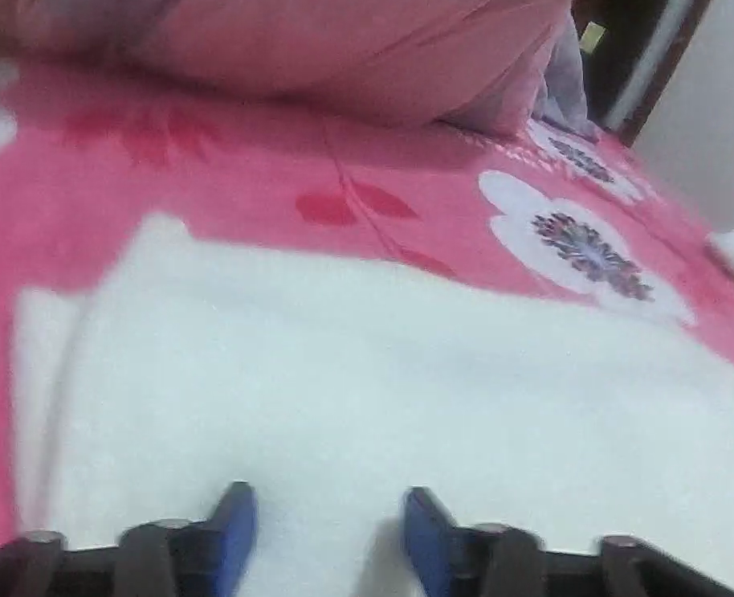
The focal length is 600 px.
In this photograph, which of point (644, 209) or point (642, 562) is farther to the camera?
point (644, 209)

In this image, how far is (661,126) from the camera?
6.352 feet

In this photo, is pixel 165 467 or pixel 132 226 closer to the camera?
pixel 165 467

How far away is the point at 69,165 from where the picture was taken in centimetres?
32.3

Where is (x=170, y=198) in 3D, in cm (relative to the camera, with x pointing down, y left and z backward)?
(-6.0, 11.3, -33.6)

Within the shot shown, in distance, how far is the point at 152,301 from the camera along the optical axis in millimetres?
204

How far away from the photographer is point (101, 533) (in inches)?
5.08

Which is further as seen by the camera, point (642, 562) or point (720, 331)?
point (720, 331)

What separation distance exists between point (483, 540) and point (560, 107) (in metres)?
1.05

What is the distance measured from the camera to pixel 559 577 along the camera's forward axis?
3.44 inches

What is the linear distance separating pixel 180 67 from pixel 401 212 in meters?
0.21

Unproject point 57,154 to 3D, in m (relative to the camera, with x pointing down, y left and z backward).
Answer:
(-0.093, 0.187, -0.330)

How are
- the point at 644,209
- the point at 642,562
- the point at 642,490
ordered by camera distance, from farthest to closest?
the point at 644,209
the point at 642,490
the point at 642,562

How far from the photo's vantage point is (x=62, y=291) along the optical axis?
0.23 metres

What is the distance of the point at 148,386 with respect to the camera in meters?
0.17

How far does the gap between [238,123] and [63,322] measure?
31.1 cm

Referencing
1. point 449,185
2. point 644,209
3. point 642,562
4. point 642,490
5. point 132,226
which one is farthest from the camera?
point 644,209

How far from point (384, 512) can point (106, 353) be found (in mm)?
99

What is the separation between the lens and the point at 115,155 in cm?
35.5

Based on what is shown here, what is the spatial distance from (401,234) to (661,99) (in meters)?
2.00

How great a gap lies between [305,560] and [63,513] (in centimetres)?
6.5

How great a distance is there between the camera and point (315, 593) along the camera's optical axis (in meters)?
0.14

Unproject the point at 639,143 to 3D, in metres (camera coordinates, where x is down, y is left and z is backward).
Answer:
(-0.589, -1.006, -2.028)
